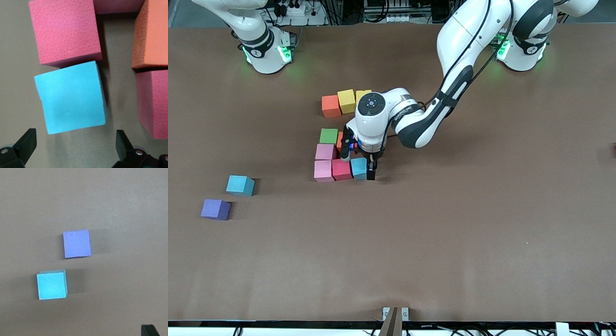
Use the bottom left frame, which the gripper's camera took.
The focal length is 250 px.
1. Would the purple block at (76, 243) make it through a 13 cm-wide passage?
yes
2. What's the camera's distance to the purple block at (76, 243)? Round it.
56 cm
